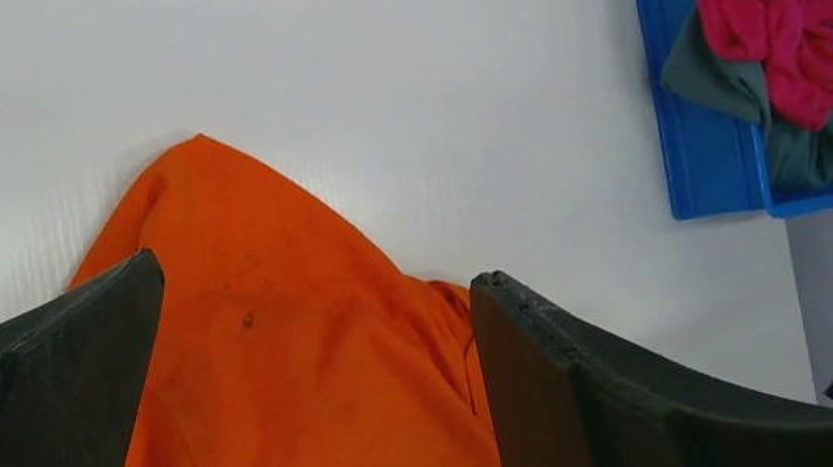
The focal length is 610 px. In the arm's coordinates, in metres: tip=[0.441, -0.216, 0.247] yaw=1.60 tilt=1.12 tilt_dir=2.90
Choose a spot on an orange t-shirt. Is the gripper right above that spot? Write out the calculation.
Orange t-shirt: pixel (313, 438)
Spot straight below the gripper: (139, 301)
Error right in the image ≈ 0.098 m
Error up in the image ≈ -0.078 m
Image right, in the arm's axes = (cos(yaw), sin(yaw)) = (cos(1.60), sin(1.60)) = (-0.029, 1.000)
Image up, in the arm's axes = (-sin(yaw), cos(yaw)) = (-1.000, -0.029)
Move = error right × image right + error up × image up = 0.098 × (-0.029, 1.000) + (-0.078) × (-1.000, -0.029) = (0.075, 0.100) m
Target = tip + move = (0.441, -0.216) + (0.075, 0.100) = (0.516, -0.116) m
Distance to move = √(0.075² + 0.100²) = 0.125 m
Lined up (within 0.02 m)? 0.125 ≥ 0.02, so no
